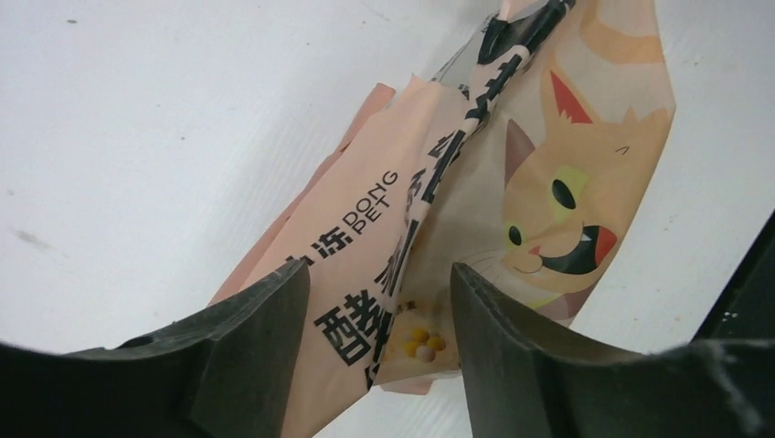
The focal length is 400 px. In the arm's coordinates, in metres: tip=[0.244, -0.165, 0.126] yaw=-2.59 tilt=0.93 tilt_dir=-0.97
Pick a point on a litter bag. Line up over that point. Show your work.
Litter bag: at (502, 187)
Spot straight below the gripper: (380, 267)
Gap right in the picture ≈ 0.047 m
Gap up in the picture ≈ 0.031 m
Picture right, in the arm's axes = (cos(yaw), sin(yaw)) = (cos(-2.59), sin(-2.59)) = (-0.852, -0.524)
Picture up, in the arm's axes = (-sin(yaw), cos(yaw)) = (0.524, -0.852)
Move = gap right · picture right + gap up · picture up = 0.047 · (-0.852, -0.524) + 0.031 · (0.524, -0.852) = (-0.024, -0.051) m
Target = tip + move = (0.244, -0.165) + (-0.024, -0.051) = (0.220, -0.216) m
Length of the move = √((-0.024)² + (-0.051)²) = 0.056 m
Lined up already (within 0.02 m)? 0.056 ≥ 0.02, so no
